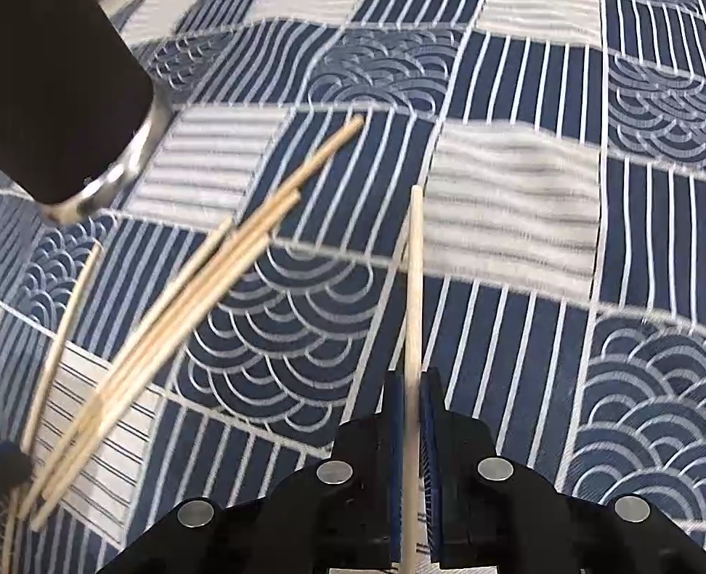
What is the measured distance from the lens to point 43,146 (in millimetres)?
181

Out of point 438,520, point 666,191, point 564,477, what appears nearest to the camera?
point 438,520

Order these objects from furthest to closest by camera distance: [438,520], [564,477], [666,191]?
1. [666,191]
2. [564,477]
3. [438,520]

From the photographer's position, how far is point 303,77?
217 mm

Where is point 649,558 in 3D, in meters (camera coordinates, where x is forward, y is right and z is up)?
(0.048, 0.044, -0.043)

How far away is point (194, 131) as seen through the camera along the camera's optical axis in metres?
0.225

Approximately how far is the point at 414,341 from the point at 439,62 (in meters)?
0.150

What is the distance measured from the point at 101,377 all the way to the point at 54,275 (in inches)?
3.11

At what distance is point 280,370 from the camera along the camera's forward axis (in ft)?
0.533

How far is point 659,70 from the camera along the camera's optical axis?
174mm

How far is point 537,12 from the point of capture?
0.675 ft

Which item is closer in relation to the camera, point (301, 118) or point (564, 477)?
point (564, 477)

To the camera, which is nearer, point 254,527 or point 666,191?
point 254,527

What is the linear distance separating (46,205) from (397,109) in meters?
0.212

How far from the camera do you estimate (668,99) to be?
0.544 feet

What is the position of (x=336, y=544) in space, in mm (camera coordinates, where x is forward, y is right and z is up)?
(67, -4, -44)

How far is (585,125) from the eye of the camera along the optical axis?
17.1 centimetres

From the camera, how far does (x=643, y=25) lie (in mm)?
188

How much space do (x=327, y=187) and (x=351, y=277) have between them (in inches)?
1.74

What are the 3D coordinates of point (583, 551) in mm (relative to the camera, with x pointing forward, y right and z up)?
(60, 38, -47)

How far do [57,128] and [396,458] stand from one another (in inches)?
8.52

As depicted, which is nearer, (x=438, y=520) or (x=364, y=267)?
(x=438, y=520)

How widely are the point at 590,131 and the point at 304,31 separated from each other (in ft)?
0.572
